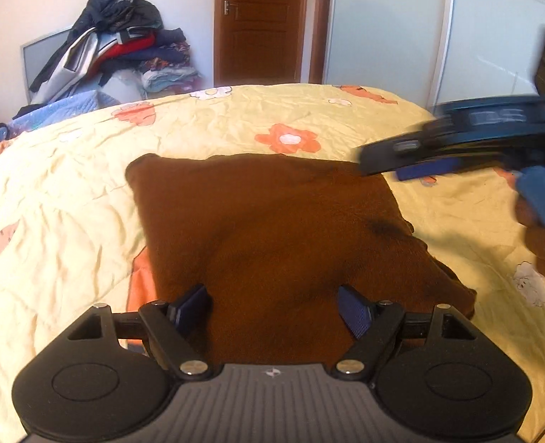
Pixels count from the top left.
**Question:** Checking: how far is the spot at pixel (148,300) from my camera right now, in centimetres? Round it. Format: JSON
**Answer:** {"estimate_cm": 17}

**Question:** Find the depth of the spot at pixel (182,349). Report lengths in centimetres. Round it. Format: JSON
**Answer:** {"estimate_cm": 7}

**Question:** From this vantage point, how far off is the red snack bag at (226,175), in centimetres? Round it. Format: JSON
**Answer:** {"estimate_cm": null}

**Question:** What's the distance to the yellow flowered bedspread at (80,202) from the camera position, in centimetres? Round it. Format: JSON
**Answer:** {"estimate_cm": 24}

